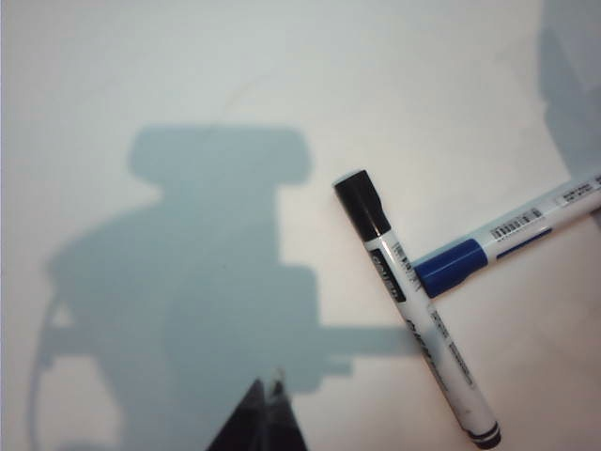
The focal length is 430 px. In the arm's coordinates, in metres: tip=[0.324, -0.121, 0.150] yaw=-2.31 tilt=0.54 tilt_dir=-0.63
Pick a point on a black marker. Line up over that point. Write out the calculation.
Black marker: pixel (413, 301)
Where the gripper would land: (304, 308)
Offset right in the picture ≈ 0.051 m
Offset up in the picture ≈ 0.008 m
Picture right, in the arm's axes = (cos(yaw), sin(yaw)) = (cos(-2.31), sin(-2.31)) = (-0.674, -0.739)
Picture up, in the arm's axes = (-sin(yaw), cos(yaw)) = (0.739, -0.674)
Move = offset right × picture right + offset up × picture up = 0.051 × (-0.674, -0.739) + 0.008 × (0.739, -0.674) = (-0.028, -0.043) m
Goal = tip + move = (0.324, -0.121) + (-0.028, -0.043) = (0.296, -0.164) m
Distance to move = √((-0.028)² + (-0.043)²) = 0.051 m
Already lined up (within 0.02 m)? 0.051 ≥ 0.02, so no
